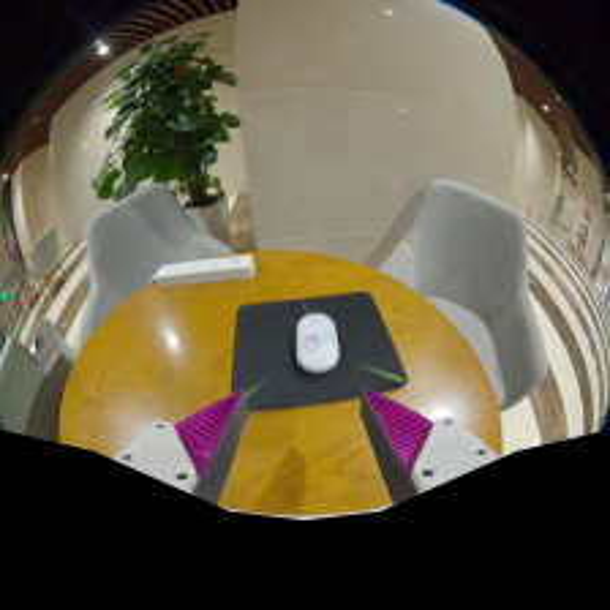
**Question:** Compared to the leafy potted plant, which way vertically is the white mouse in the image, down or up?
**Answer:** down

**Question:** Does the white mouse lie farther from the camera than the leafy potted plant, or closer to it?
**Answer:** closer

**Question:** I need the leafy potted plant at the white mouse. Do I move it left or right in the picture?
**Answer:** right

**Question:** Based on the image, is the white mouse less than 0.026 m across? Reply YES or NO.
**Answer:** NO

